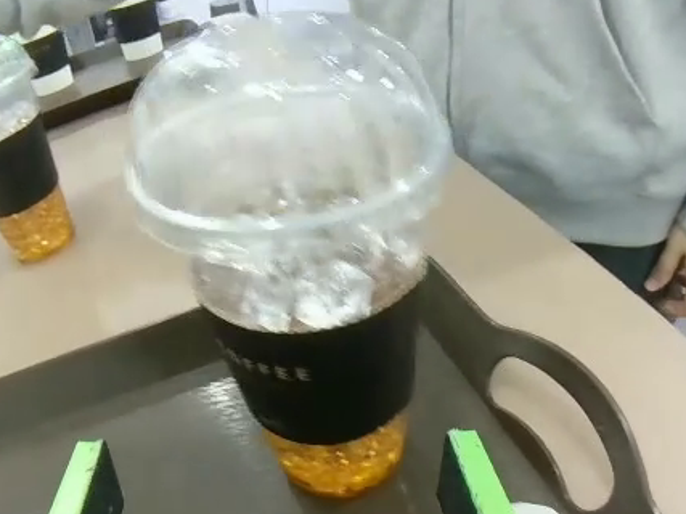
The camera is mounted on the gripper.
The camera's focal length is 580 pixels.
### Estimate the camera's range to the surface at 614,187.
approximately 451 millimeters

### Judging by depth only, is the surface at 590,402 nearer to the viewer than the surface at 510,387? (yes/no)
yes

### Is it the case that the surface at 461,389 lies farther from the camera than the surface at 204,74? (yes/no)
yes

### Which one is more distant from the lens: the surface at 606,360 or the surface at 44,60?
the surface at 44,60

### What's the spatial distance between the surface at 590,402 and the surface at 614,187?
approximately 291 millimeters

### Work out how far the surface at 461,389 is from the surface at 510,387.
approximately 23 millimeters

